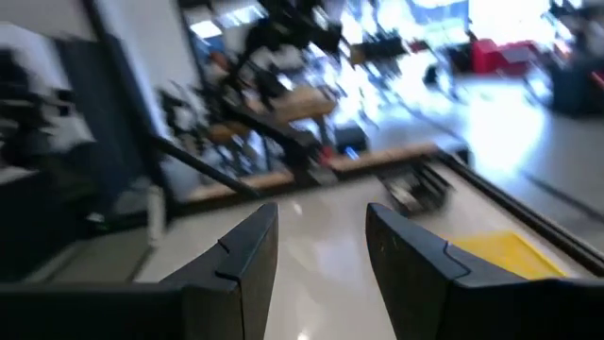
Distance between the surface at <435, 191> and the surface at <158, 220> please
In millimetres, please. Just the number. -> 663
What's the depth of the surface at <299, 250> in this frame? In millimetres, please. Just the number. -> 594
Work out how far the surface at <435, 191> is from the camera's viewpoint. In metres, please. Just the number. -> 0.646
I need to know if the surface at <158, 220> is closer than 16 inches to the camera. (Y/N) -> N
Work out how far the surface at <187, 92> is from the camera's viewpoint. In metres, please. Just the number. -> 3.509
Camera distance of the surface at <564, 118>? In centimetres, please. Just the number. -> 302.1
